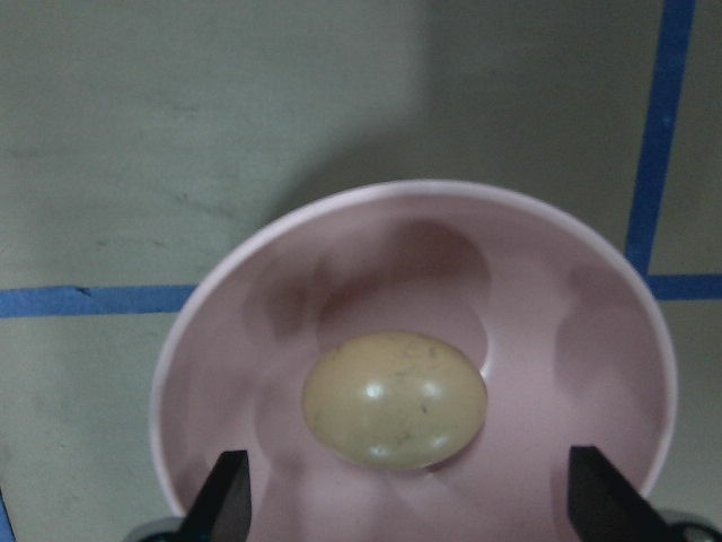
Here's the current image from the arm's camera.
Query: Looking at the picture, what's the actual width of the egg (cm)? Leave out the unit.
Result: 5.3
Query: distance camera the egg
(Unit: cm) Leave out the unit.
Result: 13.8
